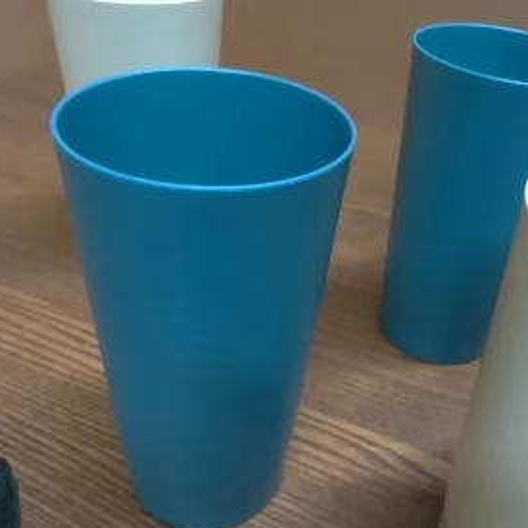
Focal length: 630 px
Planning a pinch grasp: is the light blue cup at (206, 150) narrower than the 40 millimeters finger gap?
Nope
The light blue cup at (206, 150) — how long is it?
163 millimeters
